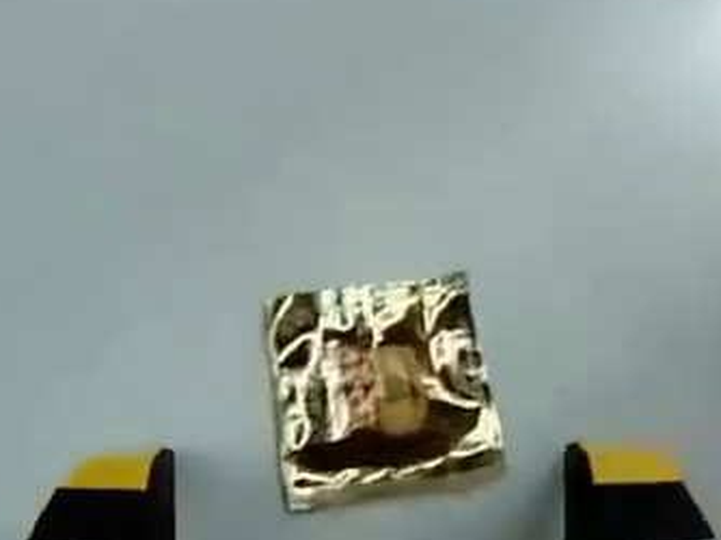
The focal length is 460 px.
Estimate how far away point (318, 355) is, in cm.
13.4
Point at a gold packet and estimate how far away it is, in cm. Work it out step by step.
Pixel: (381, 374)
Endpoints: (275, 405), (484, 373)
Apparent size = sqrt((484 - 275)^2 + (405 - 373)^2) = 211 px
Real size: about 6.3 cm
Distance = focal length * real size / apparent size = 460 * 6.3 / 211 = 13.7 cm
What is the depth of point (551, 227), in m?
0.15
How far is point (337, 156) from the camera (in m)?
0.16
